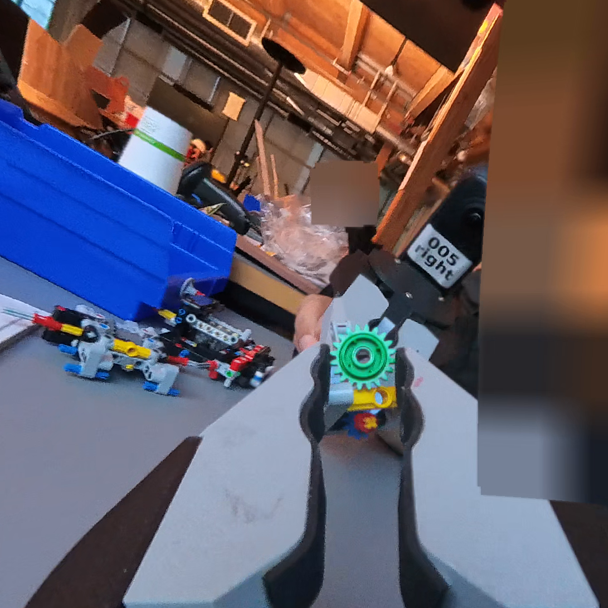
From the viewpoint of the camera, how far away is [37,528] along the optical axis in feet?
0.575

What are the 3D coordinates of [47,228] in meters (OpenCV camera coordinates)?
(-0.204, -0.052, 0.423)

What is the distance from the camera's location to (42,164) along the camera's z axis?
1.353 ft

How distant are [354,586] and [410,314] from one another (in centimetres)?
16.3

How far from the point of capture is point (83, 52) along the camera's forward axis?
3.293 metres

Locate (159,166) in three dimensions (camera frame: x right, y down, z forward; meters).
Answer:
(-0.186, -0.171, 0.699)

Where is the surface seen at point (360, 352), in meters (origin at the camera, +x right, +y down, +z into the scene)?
(0.020, 0.018, 0.146)

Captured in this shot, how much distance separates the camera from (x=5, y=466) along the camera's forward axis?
201mm

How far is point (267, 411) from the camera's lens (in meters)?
0.102

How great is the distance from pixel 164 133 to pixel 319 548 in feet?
2.283

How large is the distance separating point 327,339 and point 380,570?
0.468ft

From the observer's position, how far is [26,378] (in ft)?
0.898

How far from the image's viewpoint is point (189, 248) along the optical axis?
0.610 metres

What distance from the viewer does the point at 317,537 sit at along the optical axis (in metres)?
0.069

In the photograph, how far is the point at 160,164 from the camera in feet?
2.293
